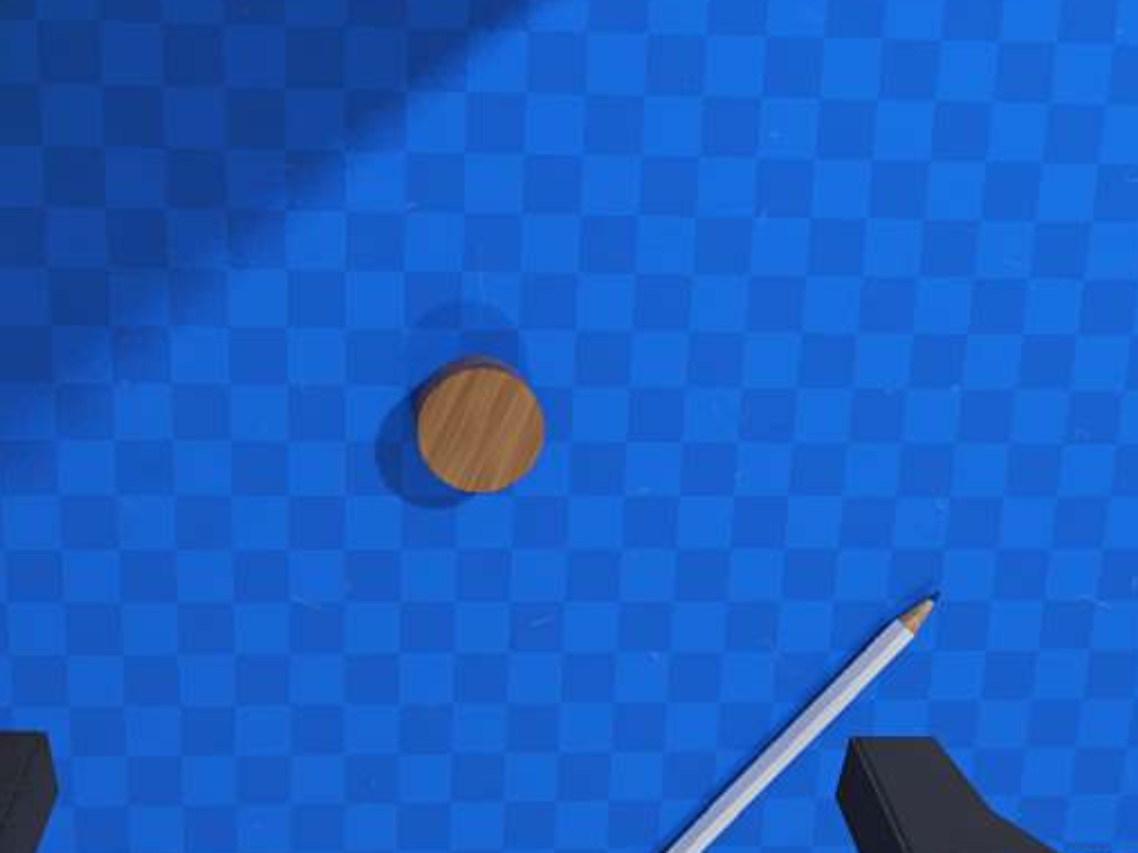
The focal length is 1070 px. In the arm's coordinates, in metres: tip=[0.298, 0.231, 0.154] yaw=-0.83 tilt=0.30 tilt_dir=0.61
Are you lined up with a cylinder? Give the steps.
Cylinder: pixel (479, 425)
Where the gripper would land: (408, 412)
Gap right in the picture ≈ 0.019 m
Gap up in the picture ≈ 0.000 m
Picture right, in the arm's axes = (cos(yaw), sin(yaw)) = (cos(-0.83), sin(-0.83)) = (0.675, -0.738)
Picture up, in the arm's axes = (-sin(yaw), cos(yaw)) = (0.738, 0.675)
Move = gap right × picture right + gap up × picture up = 0.019 × (0.675, -0.738) + 0.000 × (0.738, 0.675) = (0.013, -0.014) m
Goal = tip + move = (0.298, 0.231) + (0.013, -0.014) = (0.311, 0.217) m
Length of the move = √(0.013² + (-0.014)²) = 0.019 m
Lined up (within 0.02 m)? 0.019 < 0.02, so yes
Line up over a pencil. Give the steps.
Pencil: pixel (779, 753)
Where the gripper would land: (408, 412)
Gap right in the picture ≈ 0.117 m
Gap up in the picture ≈ -0.108 m
Picture right, in the arm's axes = (cos(yaw), sin(yaw)) = (cos(-0.83), sin(-0.83)) = (0.675, -0.738)
Picture up, in the arm's axes = (-sin(yaw), cos(yaw)) = (0.738, 0.675)
Move = gap right × picture right + gap up × picture up = 0.117 × (0.675, -0.738) + (-0.108) × (0.738, 0.675) = (-0.001, -0.159) m
Goal = tip + move = (0.298, 0.231) + (-0.001, -0.159) = (0.297, 0.072) m
Length of the move = √((-0.001)² + (-0.159)²) = 0.159 m
Lined up before moving (within 0.02 m)? 0.159 ≥ 0.02, so no
